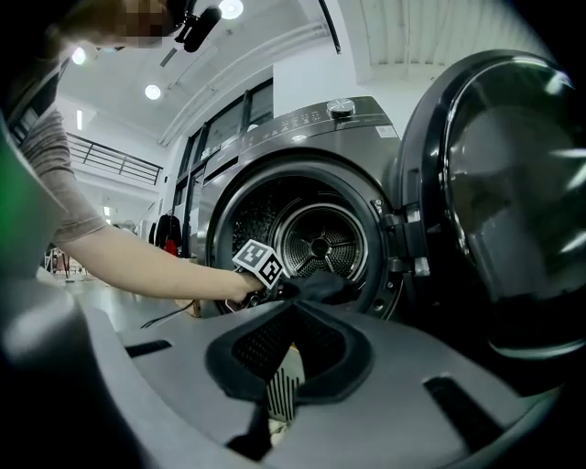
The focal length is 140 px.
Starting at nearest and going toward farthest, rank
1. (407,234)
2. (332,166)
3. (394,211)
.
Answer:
1. (407,234)
2. (394,211)
3. (332,166)

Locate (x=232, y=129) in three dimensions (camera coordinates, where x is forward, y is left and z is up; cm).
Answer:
(257.9, 138.8, 237.9)

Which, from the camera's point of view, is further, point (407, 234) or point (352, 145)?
point (352, 145)

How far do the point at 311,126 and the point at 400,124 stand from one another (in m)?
0.21

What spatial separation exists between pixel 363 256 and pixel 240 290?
0.57 metres

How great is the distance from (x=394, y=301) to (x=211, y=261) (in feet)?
1.48

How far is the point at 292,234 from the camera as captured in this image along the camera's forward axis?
79.6 cm

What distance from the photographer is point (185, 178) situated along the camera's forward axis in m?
2.93

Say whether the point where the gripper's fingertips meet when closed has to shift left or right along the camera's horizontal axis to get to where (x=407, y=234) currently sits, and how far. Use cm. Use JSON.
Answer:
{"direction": "right", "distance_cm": 15.6}

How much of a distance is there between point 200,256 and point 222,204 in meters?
0.18

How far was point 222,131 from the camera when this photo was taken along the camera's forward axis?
2755 mm

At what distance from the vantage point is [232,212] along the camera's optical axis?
35.8cm

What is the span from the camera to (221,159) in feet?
1.27

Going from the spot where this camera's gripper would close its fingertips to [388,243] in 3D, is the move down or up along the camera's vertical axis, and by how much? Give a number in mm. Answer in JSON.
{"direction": "up", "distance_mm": 36}

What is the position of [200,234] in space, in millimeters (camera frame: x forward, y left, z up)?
(387, 291, -3)

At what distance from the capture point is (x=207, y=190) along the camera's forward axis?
0.40 metres

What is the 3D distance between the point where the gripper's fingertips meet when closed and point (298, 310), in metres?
0.02

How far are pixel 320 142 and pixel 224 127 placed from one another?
3927mm

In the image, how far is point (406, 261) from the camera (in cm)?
15.9

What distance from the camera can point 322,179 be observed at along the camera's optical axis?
263 millimetres

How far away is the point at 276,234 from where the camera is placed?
0.79 metres

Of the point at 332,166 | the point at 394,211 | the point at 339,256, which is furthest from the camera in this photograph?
the point at 339,256

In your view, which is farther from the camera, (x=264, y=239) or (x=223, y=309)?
(x=264, y=239)

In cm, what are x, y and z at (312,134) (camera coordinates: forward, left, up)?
(25.7, -4.3, 21.2)

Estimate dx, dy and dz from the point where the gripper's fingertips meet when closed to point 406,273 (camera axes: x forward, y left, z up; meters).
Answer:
(0.047, -0.164, -0.003)

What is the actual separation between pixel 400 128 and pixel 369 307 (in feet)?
1.22

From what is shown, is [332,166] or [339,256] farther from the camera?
[339,256]
